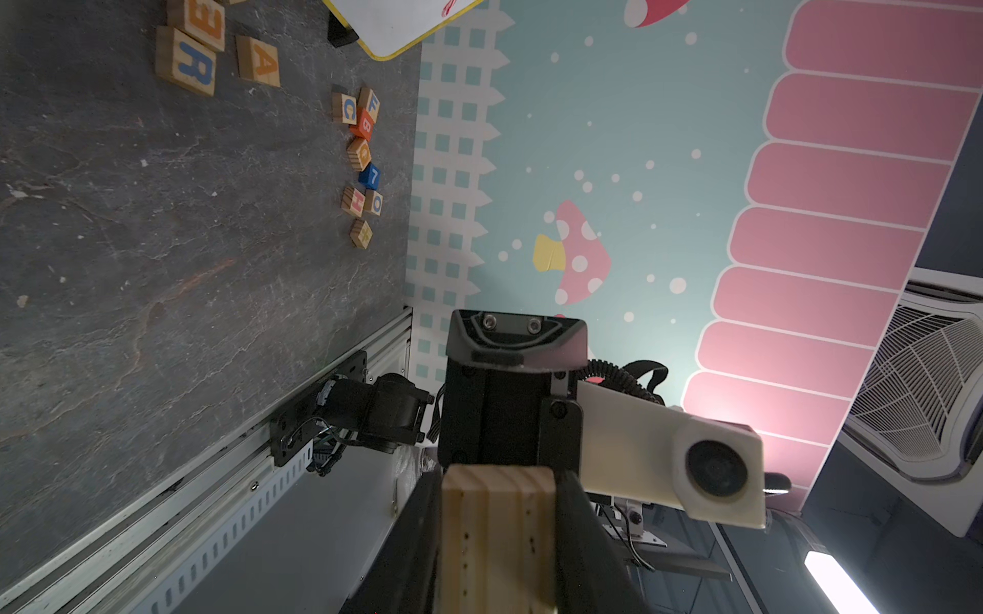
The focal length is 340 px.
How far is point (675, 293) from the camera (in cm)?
68.5
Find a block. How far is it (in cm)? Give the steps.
Location: (186, 60)
Edge pixels: (175, 83), (195, 40)
Size in pixels = √((195 − 175)² + (83 − 40)²) = 47 px
True size ≈ 3.3 cm
Depth = focal length × true size ÷ size in pixels = 340 × 3.3 ÷ 47 = 23.9 cm
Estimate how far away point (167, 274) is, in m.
0.262
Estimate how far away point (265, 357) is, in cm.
37.6
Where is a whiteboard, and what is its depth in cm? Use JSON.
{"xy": [390, 24], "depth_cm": 41.1}
